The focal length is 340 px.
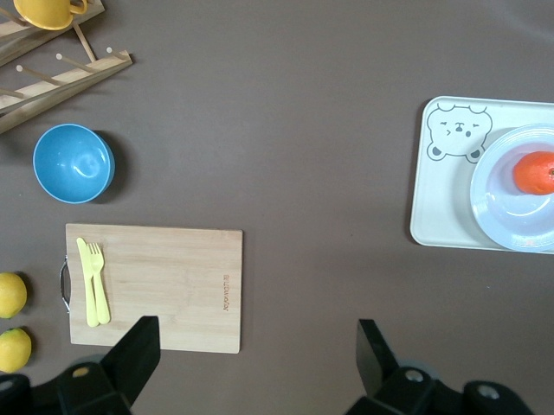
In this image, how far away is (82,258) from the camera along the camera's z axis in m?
0.62

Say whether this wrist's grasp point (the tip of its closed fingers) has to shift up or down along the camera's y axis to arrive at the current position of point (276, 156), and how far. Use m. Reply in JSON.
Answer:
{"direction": "up", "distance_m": 0.162}

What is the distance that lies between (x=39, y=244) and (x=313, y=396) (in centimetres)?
60.8

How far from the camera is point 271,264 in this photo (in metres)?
0.63

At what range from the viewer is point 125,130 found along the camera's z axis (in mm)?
608

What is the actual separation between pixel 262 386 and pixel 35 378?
1.491ft

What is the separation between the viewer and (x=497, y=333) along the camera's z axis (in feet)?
2.07

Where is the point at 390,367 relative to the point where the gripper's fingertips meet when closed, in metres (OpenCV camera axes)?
(0.049, -0.008, -0.049)

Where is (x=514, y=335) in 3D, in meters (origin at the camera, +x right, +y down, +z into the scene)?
(0.446, 0.236, 0.632)

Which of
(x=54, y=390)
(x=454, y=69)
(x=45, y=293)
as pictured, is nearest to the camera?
(x=54, y=390)

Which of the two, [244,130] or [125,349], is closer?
[125,349]

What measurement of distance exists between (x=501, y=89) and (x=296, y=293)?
1.700ft

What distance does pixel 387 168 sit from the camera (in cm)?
60.5

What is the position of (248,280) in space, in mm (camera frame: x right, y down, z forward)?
(-60, 131, 634)

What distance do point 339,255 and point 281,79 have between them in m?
0.33

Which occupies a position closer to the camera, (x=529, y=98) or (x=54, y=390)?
(x=54, y=390)

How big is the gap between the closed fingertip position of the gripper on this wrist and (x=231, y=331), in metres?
0.51

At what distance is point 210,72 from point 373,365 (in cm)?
58.1

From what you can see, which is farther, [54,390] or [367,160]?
[367,160]

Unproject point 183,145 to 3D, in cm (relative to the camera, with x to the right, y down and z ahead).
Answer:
(-17.4, -11.9, 60.9)

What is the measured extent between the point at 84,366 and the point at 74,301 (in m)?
0.64

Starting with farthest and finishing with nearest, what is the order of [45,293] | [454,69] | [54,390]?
[45,293] → [454,69] → [54,390]

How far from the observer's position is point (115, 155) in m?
0.61

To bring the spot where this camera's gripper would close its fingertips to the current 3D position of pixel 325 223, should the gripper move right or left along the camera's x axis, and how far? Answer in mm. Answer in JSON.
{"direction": "right", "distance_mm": 95}

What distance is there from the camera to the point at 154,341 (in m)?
0.15

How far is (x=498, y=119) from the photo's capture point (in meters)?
0.59

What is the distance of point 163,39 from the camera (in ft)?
1.93
